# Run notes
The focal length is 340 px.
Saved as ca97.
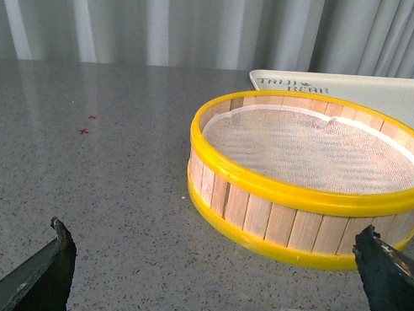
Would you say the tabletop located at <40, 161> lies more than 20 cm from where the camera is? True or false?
True

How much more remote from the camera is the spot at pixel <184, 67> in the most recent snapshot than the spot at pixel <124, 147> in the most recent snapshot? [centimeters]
35.3 cm

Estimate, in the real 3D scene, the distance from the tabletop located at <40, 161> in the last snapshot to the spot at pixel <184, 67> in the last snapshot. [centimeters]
46.3 cm

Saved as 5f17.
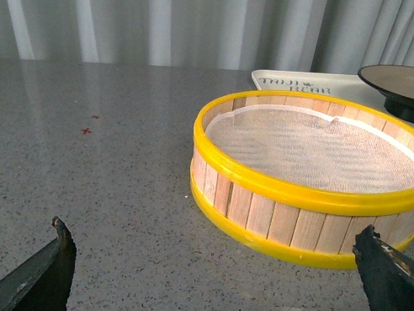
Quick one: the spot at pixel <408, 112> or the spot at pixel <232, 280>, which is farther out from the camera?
The spot at pixel <408, 112>

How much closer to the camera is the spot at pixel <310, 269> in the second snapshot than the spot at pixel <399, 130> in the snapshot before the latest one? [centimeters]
9.8 cm

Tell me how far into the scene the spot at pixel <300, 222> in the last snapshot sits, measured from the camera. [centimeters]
24.2 cm

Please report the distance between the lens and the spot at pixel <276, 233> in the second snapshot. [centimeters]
25.2 cm

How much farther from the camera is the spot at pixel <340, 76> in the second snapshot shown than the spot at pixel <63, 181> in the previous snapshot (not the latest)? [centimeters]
40.2 cm

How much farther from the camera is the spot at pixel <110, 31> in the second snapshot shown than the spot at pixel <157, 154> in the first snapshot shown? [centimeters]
31.3 cm

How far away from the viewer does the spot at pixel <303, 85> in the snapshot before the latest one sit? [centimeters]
68.2 cm

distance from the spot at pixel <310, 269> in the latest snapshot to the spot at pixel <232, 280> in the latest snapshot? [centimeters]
6.3 cm

